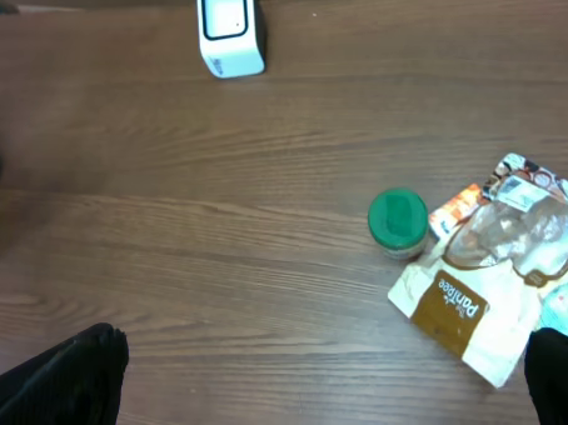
Prompt: Compared with the jaws, is the green lid on the left or the right?
Response: Right

Prompt: What distance separates the green lid from the camera?
Response: Roughly 0.441 m

